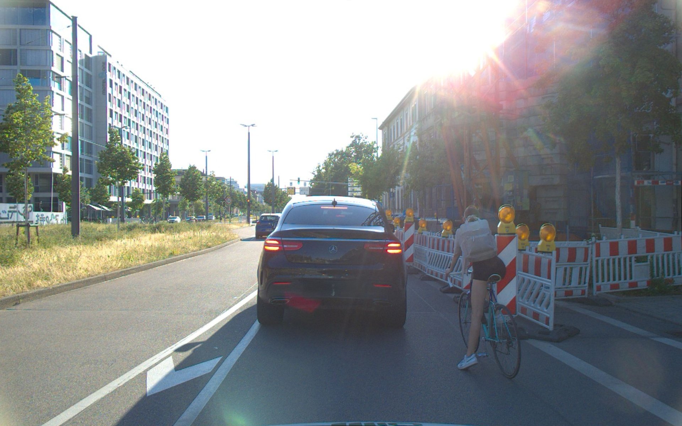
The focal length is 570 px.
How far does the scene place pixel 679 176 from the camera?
15.9 metres

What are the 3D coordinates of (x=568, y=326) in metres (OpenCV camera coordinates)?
(2.93, 1.47, 7.57)

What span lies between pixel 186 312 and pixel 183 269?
6762 millimetres

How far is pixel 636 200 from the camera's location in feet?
49.7

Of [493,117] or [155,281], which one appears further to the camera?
[493,117]

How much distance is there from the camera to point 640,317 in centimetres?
893

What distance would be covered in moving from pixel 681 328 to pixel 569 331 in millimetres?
1889

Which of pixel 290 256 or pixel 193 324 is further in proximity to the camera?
pixel 193 324

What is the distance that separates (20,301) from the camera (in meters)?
9.06

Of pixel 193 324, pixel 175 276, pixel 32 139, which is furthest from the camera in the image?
pixel 32 139

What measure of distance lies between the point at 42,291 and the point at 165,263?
6.13 meters

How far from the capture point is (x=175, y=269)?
15.1 meters

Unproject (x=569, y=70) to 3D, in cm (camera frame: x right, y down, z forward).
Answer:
(455, -272, 1171)

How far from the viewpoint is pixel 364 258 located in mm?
6976

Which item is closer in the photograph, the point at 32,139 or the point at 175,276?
the point at 175,276

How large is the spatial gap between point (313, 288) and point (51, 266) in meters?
8.42

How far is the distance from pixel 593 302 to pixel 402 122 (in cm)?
5141

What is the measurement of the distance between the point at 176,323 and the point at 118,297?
9.18 ft

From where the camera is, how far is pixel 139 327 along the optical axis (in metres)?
7.40

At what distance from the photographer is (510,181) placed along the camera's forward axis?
49.5 ft

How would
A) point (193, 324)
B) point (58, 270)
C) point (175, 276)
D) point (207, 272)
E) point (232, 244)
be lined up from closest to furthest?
point (193, 324)
point (58, 270)
point (175, 276)
point (207, 272)
point (232, 244)

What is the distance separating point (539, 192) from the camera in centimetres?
1663

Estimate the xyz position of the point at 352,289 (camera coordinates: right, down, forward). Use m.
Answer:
(0.07, 0.92, 6.92)
